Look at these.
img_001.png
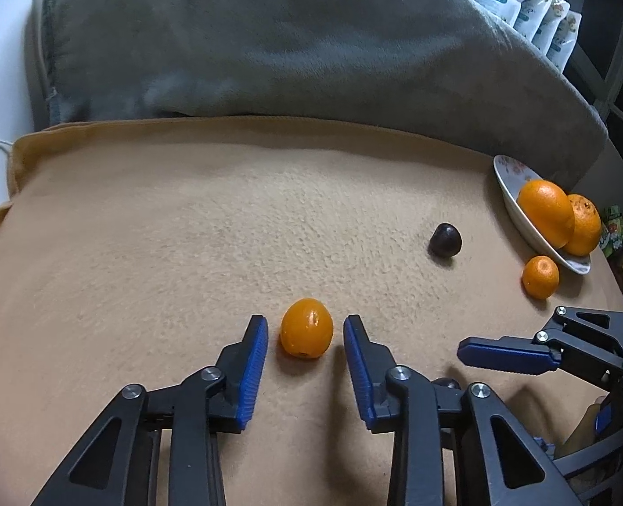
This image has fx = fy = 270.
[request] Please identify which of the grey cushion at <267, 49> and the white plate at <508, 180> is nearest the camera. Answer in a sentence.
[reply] The grey cushion is nearer.
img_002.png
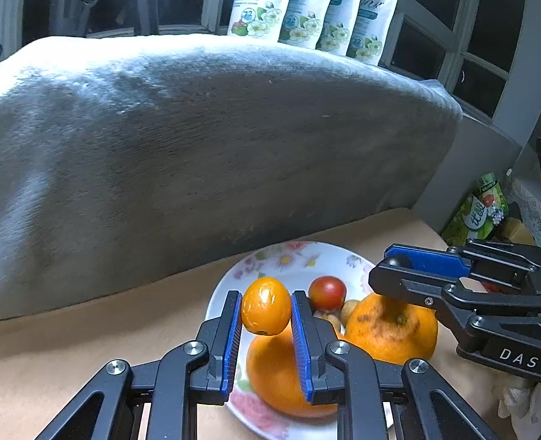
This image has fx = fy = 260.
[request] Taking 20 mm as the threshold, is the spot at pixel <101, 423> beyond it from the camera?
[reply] Yes.
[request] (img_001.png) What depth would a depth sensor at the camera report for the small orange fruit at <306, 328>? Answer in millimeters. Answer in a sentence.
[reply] It's roughly 113 mm from the lens.
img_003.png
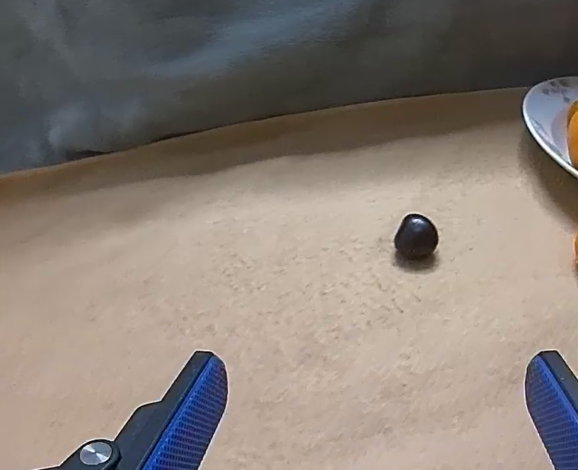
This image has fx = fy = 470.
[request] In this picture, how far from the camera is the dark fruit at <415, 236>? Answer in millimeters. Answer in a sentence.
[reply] It's roughly 234 mm from the lens.
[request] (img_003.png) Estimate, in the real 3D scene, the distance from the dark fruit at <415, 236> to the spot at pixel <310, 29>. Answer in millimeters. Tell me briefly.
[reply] Somewhere around 149 mm.
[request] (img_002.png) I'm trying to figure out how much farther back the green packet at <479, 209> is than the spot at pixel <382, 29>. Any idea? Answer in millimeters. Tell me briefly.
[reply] 218 mm more distance.
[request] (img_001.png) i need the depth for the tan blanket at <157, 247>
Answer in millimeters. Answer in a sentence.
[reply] The tan blanket at <157, 247> sits about 139 mm away.
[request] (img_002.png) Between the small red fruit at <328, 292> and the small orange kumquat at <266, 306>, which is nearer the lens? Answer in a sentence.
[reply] The small orange kumquat is closer to the camera.
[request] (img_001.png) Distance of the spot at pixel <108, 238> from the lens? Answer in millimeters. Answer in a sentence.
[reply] I'd say 134 mm.
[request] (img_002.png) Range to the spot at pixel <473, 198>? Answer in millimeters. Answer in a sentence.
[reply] The camera is 539 mm from the spot at pixel <473, 198>.
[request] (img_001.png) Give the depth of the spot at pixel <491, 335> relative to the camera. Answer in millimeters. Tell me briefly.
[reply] Looks like 144 mm.
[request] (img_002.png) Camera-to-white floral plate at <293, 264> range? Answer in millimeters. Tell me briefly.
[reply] About 230 mm.
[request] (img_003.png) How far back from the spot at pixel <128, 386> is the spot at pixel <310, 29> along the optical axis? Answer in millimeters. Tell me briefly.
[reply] Roughly 72 mm.
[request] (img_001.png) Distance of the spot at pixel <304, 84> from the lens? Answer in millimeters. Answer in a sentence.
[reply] I'd estimate 185 mm.
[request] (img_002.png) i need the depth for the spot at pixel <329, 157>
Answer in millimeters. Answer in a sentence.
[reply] That's 210 mm.
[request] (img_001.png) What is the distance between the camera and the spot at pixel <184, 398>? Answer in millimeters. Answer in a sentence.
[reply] It's roughly 62 mm from the lens.
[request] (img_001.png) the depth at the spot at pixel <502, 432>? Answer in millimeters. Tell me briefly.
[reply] Around 49 mm.
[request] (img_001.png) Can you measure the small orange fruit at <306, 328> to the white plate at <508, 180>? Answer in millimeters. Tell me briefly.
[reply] Looks like 309 mm.
